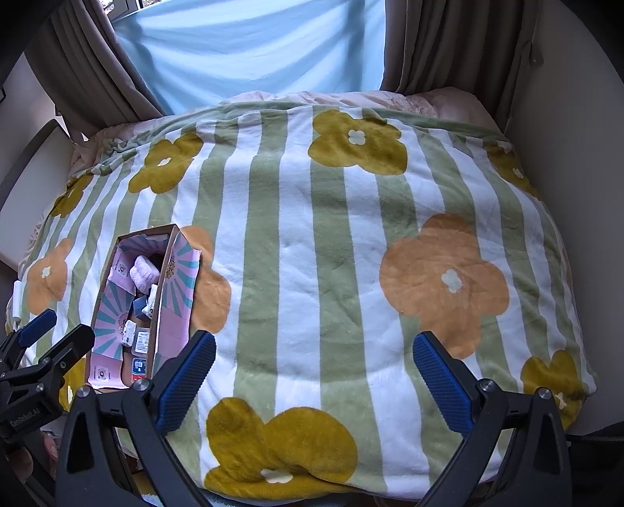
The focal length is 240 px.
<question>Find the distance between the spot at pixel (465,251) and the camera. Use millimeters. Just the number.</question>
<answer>399</answer>
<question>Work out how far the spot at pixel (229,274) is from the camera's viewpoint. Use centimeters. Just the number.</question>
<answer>42.8</answer>
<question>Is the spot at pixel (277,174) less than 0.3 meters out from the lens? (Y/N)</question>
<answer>N</answer>
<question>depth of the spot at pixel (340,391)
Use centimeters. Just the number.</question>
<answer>32.6</answer>
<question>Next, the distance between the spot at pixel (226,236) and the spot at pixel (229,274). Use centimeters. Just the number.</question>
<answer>8.7</answer>
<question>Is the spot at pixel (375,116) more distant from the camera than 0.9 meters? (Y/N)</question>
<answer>N</answer>
